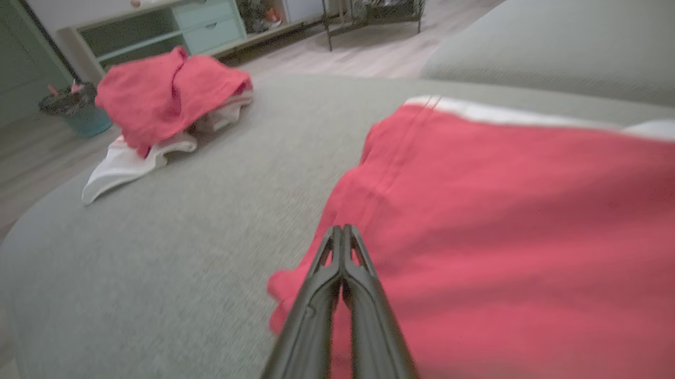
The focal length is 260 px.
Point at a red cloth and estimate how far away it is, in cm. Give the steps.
Location: (162, 90)
Edges: (113, 121), (212, 58)
Apparent size = √((212 − 113)² + (121 − 58)²) = 117 px
True size ≈ 12.3 cm
Depth = focal length × true size ÷ apparent size = 260 × 12.3 ÷ 117 = 27.3 cm
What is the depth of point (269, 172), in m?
0.215
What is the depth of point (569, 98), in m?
0.244
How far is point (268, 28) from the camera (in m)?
2.023
